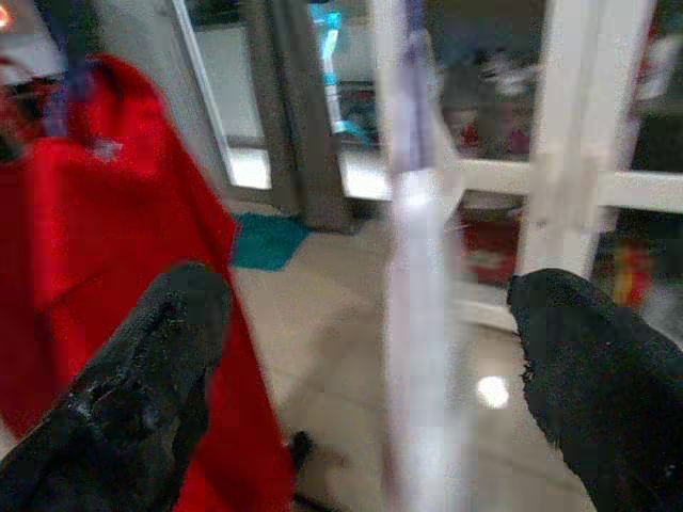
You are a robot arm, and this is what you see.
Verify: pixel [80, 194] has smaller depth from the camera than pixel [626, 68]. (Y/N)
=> Y
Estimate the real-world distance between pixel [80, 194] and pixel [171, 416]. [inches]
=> Around 9.3 inches
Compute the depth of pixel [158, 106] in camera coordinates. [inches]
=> Around 13.7 inches
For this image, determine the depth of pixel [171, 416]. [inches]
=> Around 2.7 inches
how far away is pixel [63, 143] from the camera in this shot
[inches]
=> Around 9.6 inches
